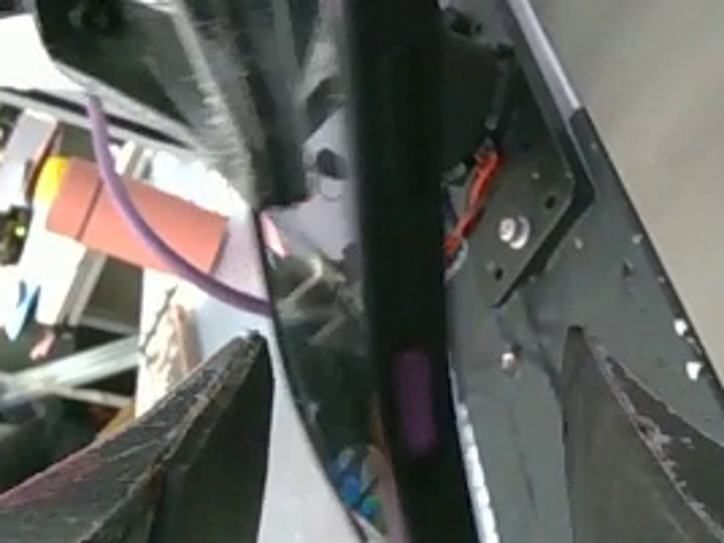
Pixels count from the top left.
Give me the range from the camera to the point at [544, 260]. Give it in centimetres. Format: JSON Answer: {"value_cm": 42.0}
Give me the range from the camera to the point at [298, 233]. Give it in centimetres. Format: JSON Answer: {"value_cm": 16.5}
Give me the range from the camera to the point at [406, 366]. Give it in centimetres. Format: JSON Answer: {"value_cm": 12.9}
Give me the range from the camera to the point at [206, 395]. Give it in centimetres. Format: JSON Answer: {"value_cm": 11.7}
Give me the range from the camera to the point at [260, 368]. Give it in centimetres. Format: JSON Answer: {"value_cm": 13.2}
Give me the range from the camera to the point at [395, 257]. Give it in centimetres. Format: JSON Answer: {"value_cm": 11.8}
